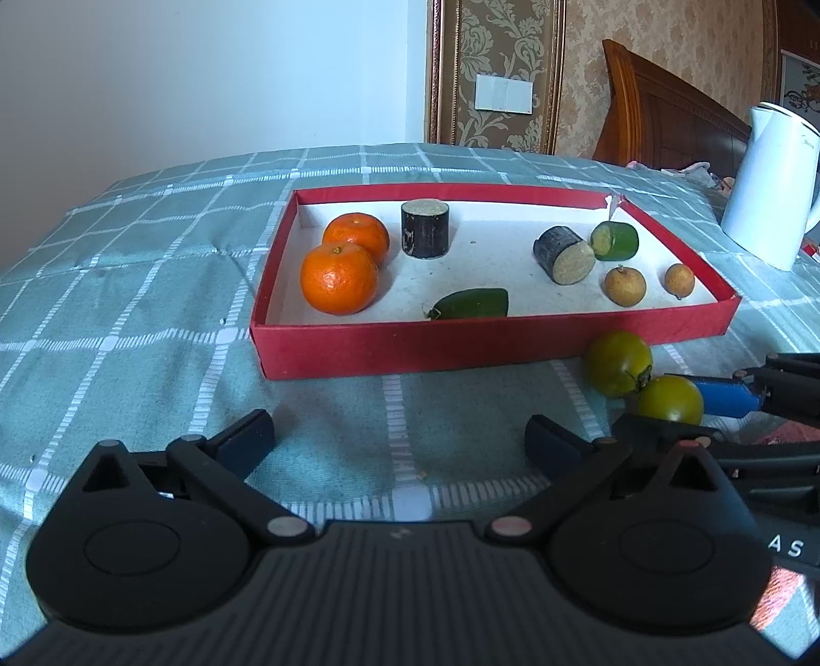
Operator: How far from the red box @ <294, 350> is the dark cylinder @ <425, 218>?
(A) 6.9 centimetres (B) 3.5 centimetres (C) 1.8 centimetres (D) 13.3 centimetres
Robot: D
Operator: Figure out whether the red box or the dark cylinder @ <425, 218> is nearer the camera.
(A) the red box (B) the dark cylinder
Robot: A
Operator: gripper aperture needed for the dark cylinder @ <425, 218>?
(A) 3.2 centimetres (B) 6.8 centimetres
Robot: A
